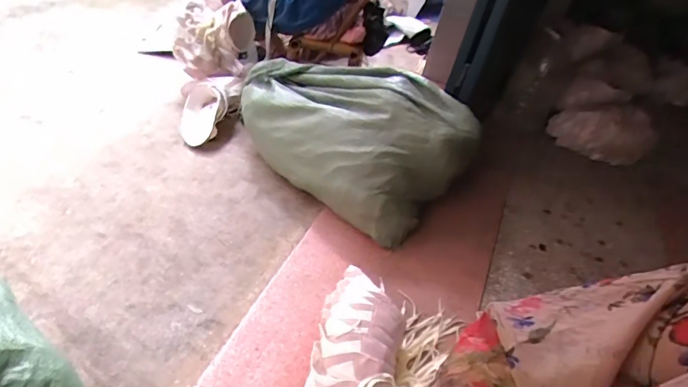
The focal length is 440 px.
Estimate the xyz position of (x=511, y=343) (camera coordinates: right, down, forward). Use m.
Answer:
(0.115, 0.103, 0.303)

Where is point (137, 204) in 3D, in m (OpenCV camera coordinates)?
(-0.605, 0.032, 1.288)

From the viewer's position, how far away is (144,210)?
4.182 feet

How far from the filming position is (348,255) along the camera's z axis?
1.227 m

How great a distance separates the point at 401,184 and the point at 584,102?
4.283ft

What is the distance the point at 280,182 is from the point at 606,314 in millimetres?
1186

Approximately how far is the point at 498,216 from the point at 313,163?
72.1 centimetres

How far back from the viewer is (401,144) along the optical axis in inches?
45.96

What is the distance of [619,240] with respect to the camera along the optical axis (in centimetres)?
147.7

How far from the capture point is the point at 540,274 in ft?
4.237

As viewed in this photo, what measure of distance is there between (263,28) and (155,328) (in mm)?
1153

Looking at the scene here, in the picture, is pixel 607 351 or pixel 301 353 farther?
pixel 301 353

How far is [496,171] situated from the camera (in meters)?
1.462

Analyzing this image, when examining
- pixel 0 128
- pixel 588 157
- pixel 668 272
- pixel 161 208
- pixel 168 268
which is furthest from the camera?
pixel 588 157

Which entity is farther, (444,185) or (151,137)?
(151,137)

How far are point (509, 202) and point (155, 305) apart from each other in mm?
1156

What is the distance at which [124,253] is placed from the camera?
114.1cm

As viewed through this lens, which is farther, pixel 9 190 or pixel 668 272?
pixel 9 190

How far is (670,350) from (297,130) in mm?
1108

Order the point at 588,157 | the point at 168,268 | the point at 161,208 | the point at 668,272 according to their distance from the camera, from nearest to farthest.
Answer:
the point at 668,272
the point at 168,268
the point at 161,208
the point at 588,157

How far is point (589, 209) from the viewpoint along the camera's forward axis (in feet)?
5.105

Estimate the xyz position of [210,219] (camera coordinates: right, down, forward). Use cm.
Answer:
(-37.4, 7.3, 123.7)

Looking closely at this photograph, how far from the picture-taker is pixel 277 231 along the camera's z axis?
4.160ft
